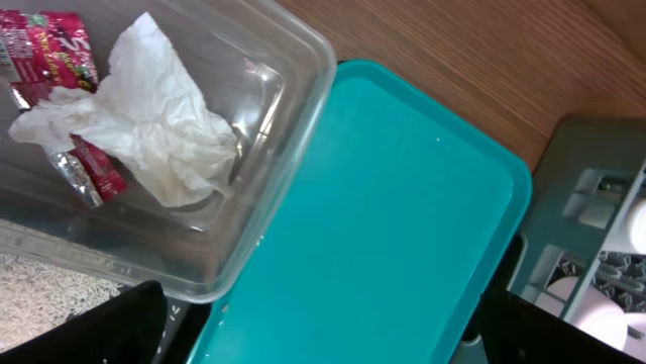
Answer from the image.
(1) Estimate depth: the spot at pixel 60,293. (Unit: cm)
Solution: 26.8
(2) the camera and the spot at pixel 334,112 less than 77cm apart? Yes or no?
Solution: yes
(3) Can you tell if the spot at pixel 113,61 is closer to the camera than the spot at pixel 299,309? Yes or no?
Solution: yes
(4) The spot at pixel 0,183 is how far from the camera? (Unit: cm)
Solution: 24.4
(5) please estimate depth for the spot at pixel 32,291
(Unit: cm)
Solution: 26.2
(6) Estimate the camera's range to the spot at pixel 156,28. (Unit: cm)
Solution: 23.9
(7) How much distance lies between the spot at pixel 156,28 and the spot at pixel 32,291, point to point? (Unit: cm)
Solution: 23.1
